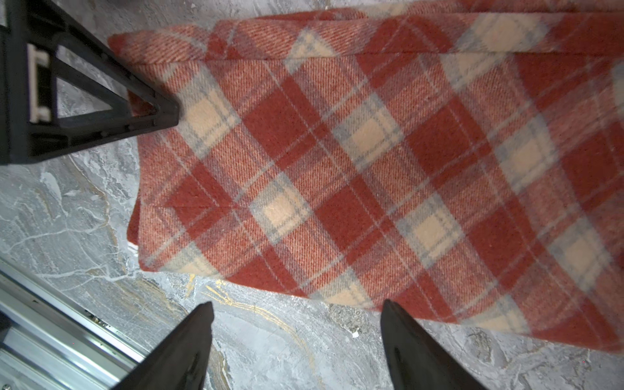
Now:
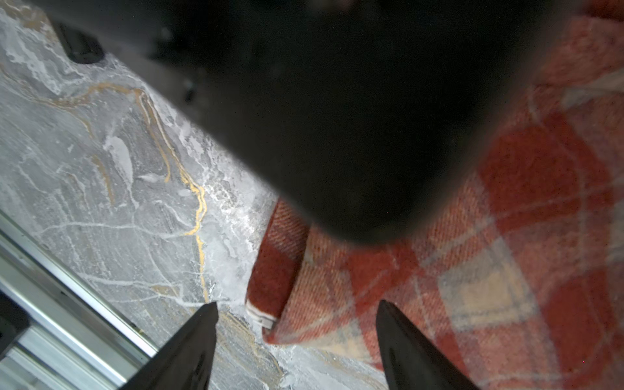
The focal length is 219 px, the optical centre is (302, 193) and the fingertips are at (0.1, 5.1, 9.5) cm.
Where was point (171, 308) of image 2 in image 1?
[103, 285]
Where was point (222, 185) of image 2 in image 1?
[116, 186]
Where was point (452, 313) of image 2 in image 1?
[266, 231]
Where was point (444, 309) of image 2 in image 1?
[261, 230]
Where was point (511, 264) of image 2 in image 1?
[290, 187]
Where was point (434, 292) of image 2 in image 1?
[250, 218]
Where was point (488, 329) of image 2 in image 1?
[289, 235]
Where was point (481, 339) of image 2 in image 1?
[289, 245]
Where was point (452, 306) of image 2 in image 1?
[264, 225]
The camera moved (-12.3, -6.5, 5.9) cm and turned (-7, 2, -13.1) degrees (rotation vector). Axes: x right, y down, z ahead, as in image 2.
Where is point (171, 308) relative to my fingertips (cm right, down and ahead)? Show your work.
Match in image 1: (103, 285)
Lens distortion: small
Without the rotation = (103, 285) rotated by (7, -2, 13.1) degrees = (82, 210)
Disparity in y = 210 - 308 = -98 px
Pixels from centre = 210 - 193 = 17 px
Depth = (focal length * move down - pixels from centre * move ahead) / disparity = (219 * (-6.5) - 17 * 5.9) / (-98) = (-1423.5 - 100.3) / (-98) = -1523.8 / (-98) = 15.5 cm
Right of the camera: about -9.3 cm
Down from the camera: about 7.6 cm
From the fingertips = (right, down, depth) - fingertips = (-9.3, 7.6, 15.5) - (0.1, 5.1, 9.5) = (-9.4, 2.5, 6.0) cm
Is that point where the fingertips would close? no
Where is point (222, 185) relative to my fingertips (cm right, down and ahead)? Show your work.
Match in image 1: (116, 186)
Lens distortion: small
Without the rotation = (116, 186) rotated by (7, -2, 13.1) degrees = (108, 113)
Disparity in x = 108 - 222 = -114 px
Pixels from centre = 108 - 302 = -194 px
Depth = (focal length * move right - pixels from centre * move ahead) / disparity = (219 * (-12.3) - (-194) * 5.9) / (-114) = (-2693.7 - (-1144.6)) / (-114) = -1549.1 / (-114) = 13.6 cm
Right of the camera = (x - centre x) * depth / focal length = (222 - 302) * 13.6 / 219 = -5.0 cm
Down from the camera = (y - centre y) * depth / focal length = (185 - 193) * 13.6 / 219 = -0.5 cm
From the fingertips = (right, down, depth) - fingertips = (-5.0, -0.5, 13.6) - (0.1, 5.1, 9.5) = (-5.1, -5.6, 4.1) cm
Is that point where the fingertips would close? no
